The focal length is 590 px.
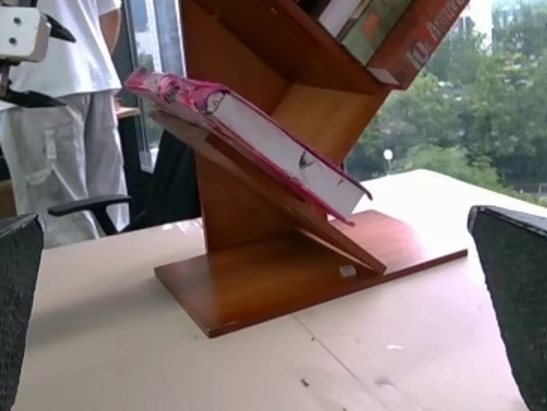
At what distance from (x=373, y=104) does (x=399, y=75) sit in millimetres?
41

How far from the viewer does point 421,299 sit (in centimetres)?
55.0

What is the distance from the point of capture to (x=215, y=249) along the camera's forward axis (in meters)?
0.68

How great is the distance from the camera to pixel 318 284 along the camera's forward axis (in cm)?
57.9

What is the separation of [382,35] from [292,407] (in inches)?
12.35

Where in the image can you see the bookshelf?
(286,255)

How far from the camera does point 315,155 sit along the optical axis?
45.7 centimetres

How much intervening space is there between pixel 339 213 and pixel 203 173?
20.5 centimetres

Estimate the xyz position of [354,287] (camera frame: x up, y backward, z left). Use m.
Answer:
(-0.076, -0.574, -0.074)

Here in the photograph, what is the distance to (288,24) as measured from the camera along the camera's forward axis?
0.49 meters

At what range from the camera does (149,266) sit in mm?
673

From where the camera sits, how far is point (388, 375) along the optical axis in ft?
1.47

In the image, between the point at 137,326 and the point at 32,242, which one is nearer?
the point at 32,242

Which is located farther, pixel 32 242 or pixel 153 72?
pixel 153 72

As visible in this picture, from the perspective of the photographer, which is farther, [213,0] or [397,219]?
[397,219]

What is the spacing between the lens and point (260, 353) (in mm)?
488

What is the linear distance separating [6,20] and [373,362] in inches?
16.89

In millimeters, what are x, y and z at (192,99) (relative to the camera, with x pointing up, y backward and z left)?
(78, -425, 60)
